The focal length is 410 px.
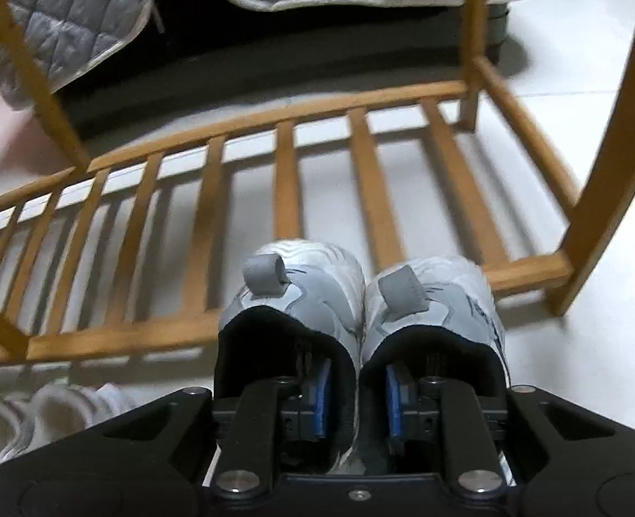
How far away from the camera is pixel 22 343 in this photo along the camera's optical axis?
0.26 metres

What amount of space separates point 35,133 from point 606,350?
896 millimetres

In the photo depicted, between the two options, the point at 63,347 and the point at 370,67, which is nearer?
the point at 63,347

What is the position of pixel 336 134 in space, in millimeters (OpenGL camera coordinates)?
(18, 129, -417)

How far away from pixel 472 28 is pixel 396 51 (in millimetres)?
167

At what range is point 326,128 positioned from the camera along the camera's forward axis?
0.43 m

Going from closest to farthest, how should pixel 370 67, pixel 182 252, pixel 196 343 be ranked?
pixel 196 343
pixel 182 252
pixel 370 67

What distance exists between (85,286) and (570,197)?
1.364 feet

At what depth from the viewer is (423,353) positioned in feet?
0.39

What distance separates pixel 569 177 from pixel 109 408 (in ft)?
1.10

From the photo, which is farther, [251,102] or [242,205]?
[251,102]

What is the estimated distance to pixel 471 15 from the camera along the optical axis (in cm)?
29.0

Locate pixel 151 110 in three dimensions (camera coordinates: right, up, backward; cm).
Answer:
(-22.8, 19.9, -50.2)

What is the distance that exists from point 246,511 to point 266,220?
1.055ft

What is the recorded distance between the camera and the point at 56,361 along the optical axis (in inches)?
10.52

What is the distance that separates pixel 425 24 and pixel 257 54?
7.87 inches

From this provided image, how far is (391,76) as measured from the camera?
47.2 centimetres

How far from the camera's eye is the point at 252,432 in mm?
72

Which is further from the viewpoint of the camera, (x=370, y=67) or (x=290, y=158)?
(x=370, y=67)

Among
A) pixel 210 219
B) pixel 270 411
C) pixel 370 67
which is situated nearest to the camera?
pixel 270 411

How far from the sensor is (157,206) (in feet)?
1.33

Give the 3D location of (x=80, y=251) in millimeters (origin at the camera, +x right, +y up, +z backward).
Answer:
(-215, 7, -329)

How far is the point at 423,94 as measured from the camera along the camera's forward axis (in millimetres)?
357
